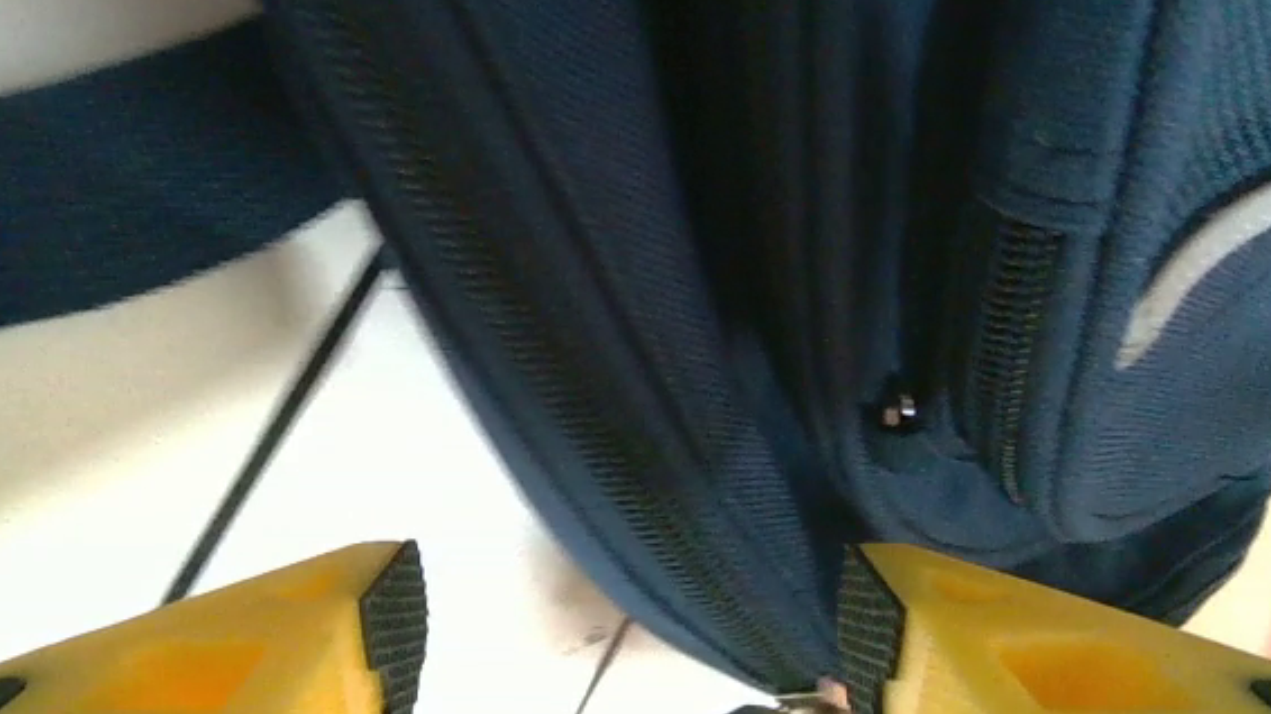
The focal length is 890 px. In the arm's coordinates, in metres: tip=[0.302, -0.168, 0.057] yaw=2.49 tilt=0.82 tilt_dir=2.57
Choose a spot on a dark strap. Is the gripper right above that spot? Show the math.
Dark strap: pixel (61, 225)
Going straight down, the gripper lands at: (381, 416)
Offset right in the picture ≈ -0.034 m
Offset up in the picture ≈ 0.040 m
Picture right, in the arm's axes = (cos(yaw), sin(yaw)) = (cos(2.49), sin(2.49)) = (-0.795, 0.606)
Picture up, in the arm's axes = (-sin(yaw), cos(yaw)) = (-0.606, -0.795)
Move = offset right * picture right + offset up * picture up = -0.034 * (-0.795, 0.606) + 0.040 * (-0.606, -0.795) = (0.003, -0.052) m
Goal = tip + move = (0.302, -0.168) + (0.003, -0.052) = (0.305, -0.220) m
Distance to move = sqrt(0.003^2 + (-0.052)^2) = 0.052 m
Lined up (within 0.02 m)? 0.052 >= 0.02, so no
